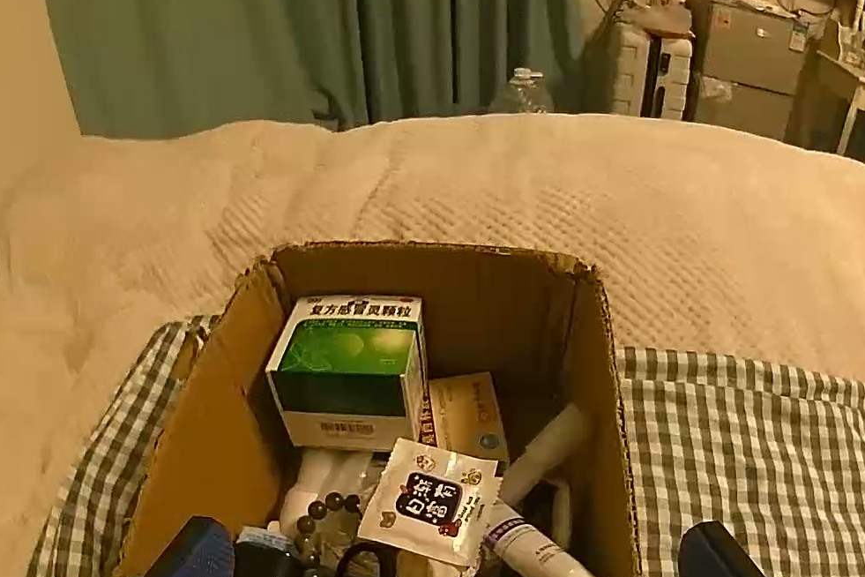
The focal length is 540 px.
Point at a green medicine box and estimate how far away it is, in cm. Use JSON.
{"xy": [348, 370], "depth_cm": 31.6}
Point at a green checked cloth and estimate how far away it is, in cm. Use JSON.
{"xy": [828, 515], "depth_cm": 35.9}
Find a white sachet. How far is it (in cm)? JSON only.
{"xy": [432, 501], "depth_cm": 27.1}
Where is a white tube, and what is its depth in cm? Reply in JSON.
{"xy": [547, 554], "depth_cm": 23.5}
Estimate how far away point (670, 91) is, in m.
1.61
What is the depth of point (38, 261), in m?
0.54
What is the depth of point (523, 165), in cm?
56.2
